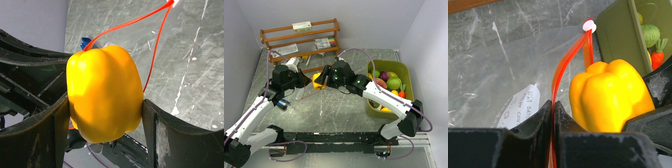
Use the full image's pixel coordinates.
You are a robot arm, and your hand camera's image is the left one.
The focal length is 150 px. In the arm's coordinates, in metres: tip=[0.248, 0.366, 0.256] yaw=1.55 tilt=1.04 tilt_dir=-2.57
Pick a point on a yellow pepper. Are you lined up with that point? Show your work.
Yellow pepper: pixel (102, 93)
Going straight down, the gripper lands at: (189, 86)
Gap right in the picture ≈ 0.023 m (measured in the arm's xy plane; from this camera angle, the point appears left of the landing spot)
Gap up in the picture ≈ 0.014 m (measured in the arm's xy plane; from this camera angle, the point appears below the landing spot)
Picture right, in the arm's axes = (cos(yaw), sin(yaw)) = (cos(1.55), sin(1.55)) = (0.021, 1.000)
Picture up, in the arm's axes = (-sin(yaw), cos(yaw)) = (-1.000, 0.021)
Move = gap right × picture right + gap up × picture up = 0.023 × (0.021, 1.000) + 0.014 × (-1.000, 0.021) = (-0.014, 0.023) m
New position = tip + move = (0.248, 0.366) + (-0.014, 0.023) = (0.234, 0.389) m
Distance to move = √((-0.014)² + 0.023²) = 0.027 m
Lined up (within 0.02 m)? 0.027 ≥ 0.02, so no
